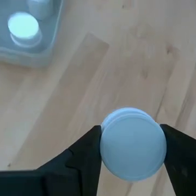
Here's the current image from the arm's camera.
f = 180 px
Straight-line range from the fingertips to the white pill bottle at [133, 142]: 0.020m.
